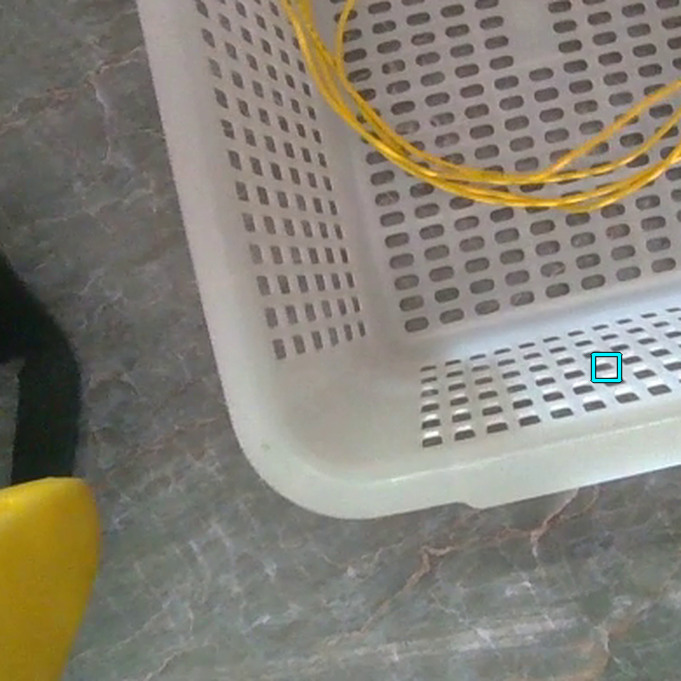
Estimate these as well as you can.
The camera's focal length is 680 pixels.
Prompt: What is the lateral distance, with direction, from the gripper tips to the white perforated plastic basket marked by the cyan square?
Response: Right by 5.9 cm

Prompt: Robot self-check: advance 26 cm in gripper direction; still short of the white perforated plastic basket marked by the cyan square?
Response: No

